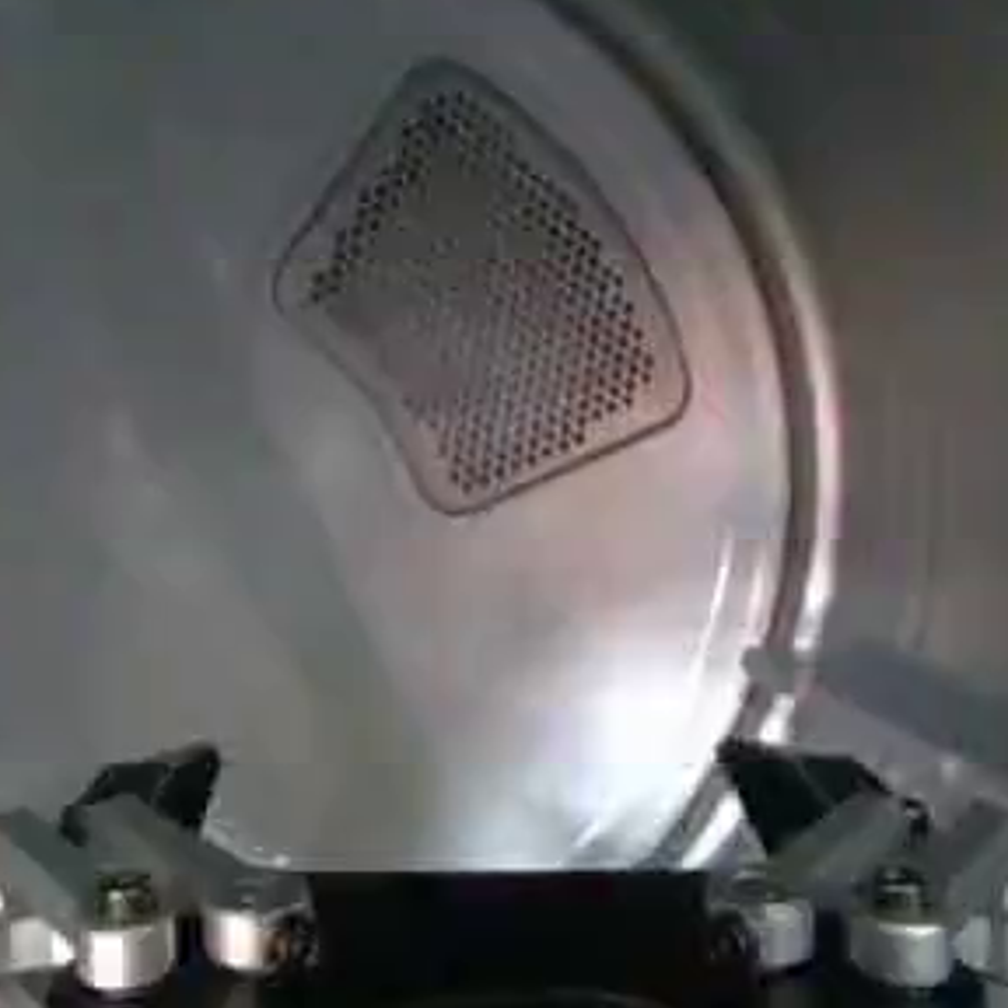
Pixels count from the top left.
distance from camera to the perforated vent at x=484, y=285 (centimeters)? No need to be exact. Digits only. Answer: 60
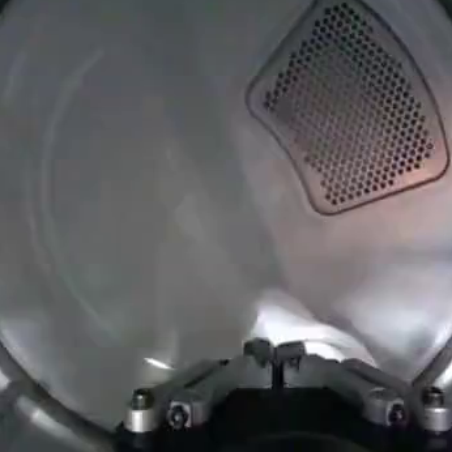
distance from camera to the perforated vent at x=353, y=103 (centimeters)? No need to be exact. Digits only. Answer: 44
